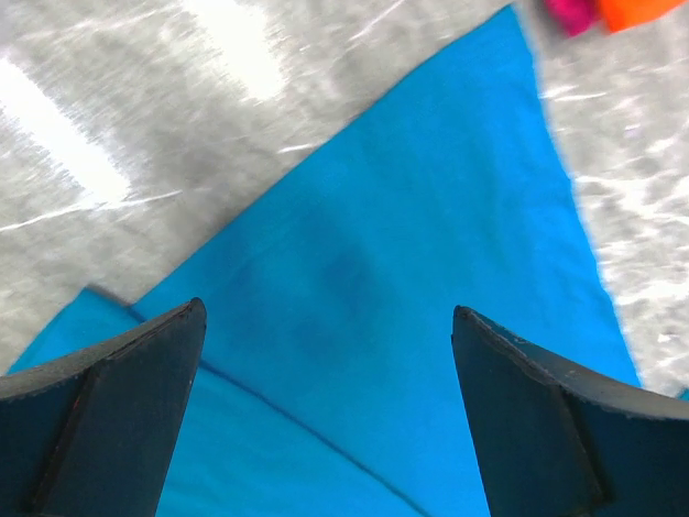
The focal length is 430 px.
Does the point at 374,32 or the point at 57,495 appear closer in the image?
the point at 57,495

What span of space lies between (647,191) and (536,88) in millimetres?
117

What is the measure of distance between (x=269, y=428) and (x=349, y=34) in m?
0.21

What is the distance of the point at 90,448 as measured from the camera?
0.08 meters

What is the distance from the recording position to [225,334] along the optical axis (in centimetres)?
22.4

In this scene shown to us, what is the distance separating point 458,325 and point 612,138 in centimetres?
19.1

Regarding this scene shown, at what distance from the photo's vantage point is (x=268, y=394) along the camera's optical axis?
243 millimetres

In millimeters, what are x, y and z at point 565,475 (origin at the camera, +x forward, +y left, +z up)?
(72, -38, -37)

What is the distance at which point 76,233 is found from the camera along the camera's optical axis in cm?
18.8

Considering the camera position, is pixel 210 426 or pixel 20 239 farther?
pixel 210 426

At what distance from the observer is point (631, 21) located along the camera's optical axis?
0.19 meters

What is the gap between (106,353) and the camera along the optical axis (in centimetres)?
9.6

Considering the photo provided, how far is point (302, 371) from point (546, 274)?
0.17 meters

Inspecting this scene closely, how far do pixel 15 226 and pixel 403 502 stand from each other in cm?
28.9

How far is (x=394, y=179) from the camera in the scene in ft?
0.73

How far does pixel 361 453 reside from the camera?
0.28m

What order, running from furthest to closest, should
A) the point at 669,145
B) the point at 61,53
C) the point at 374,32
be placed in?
the point at 669,145 > the point at 374,32 > the point at 61,53

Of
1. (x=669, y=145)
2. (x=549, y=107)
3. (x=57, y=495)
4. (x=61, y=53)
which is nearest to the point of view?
(x=57, y=495)

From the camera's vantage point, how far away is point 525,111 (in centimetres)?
23.1

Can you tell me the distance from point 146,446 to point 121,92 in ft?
0.46

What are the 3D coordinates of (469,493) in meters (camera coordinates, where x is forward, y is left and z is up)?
(0.326, -0.096, -0.180)

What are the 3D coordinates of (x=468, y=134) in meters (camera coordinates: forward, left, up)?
(0.226, -0.065, 0.065)

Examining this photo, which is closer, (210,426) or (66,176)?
(66,176)
